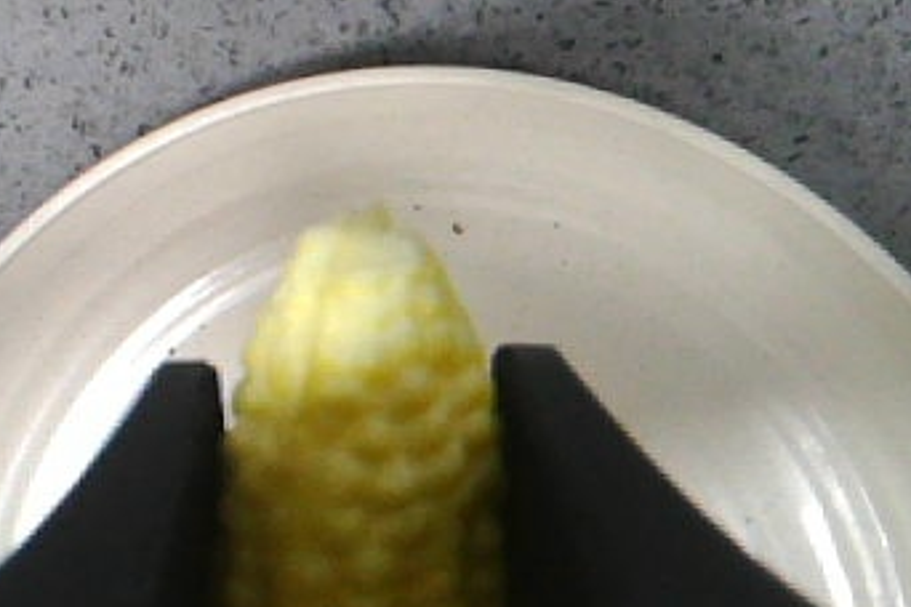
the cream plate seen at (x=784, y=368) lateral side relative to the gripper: Right
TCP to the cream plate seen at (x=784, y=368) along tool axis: 0.081 metres
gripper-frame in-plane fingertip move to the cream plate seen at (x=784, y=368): 0.071 metres right / 0.045 metres down
